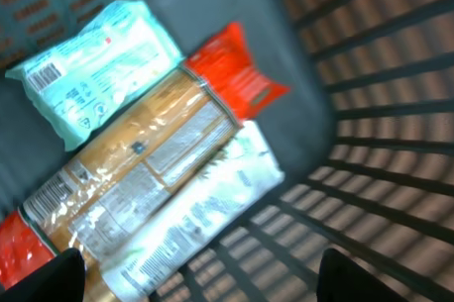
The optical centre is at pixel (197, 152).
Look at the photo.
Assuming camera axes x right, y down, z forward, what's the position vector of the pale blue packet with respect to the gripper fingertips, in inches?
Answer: (-3.6, -3.8, 6.7)
